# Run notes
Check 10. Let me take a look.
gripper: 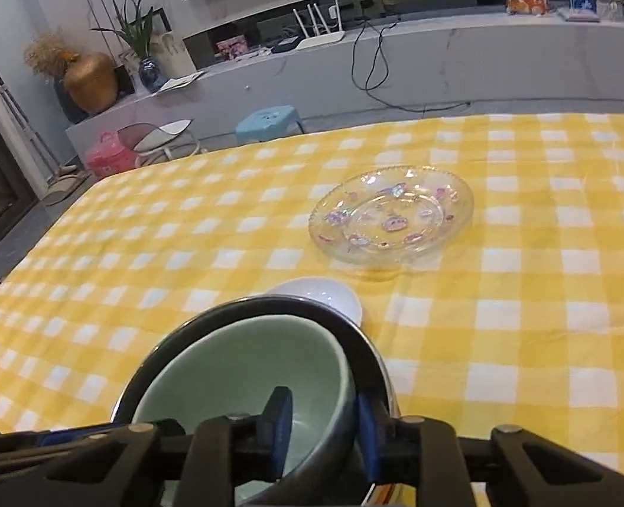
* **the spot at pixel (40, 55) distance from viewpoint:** 80.8 in
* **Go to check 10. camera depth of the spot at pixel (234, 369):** 7.0 in
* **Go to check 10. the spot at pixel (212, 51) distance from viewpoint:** 81.1 in
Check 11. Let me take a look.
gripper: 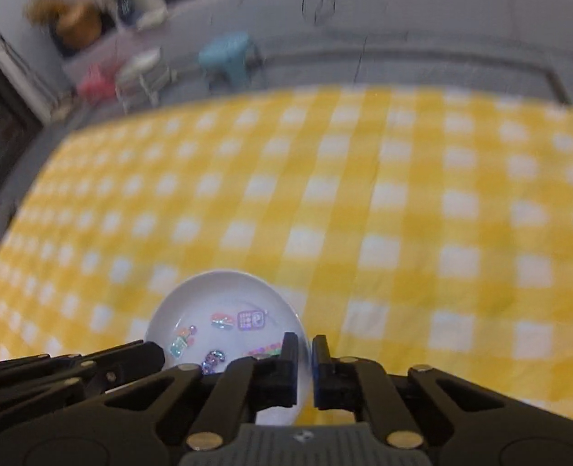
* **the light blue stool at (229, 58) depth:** 47.6 in
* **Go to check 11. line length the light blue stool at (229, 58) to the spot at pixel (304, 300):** 48.5 in
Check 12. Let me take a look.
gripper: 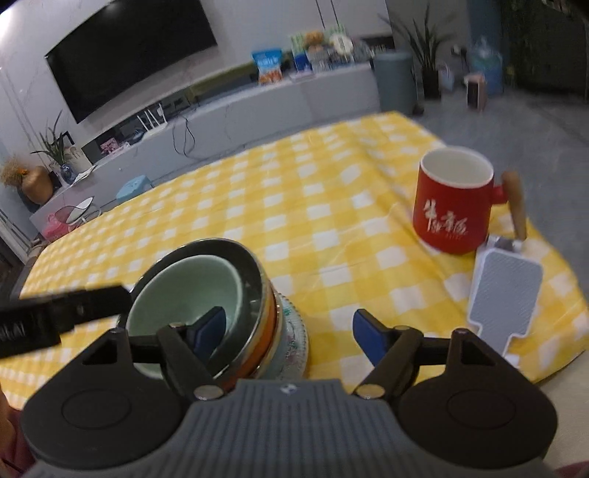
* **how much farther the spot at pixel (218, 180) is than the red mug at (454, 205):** 12.4 in
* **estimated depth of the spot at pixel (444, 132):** 47.2 in
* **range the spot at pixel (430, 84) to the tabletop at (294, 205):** 69.6 in
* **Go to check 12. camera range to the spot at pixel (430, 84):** 57.6 in
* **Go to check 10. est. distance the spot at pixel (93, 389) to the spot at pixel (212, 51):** 82.3 in
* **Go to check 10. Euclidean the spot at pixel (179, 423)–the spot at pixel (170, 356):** 1.2 in
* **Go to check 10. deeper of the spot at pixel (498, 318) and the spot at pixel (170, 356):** the spot at pixel (498, 318)
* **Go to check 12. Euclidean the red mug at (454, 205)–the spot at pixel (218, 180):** 17.5 in
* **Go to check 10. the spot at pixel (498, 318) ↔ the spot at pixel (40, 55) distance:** 108.6 in
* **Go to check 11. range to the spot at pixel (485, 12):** 38.9 in
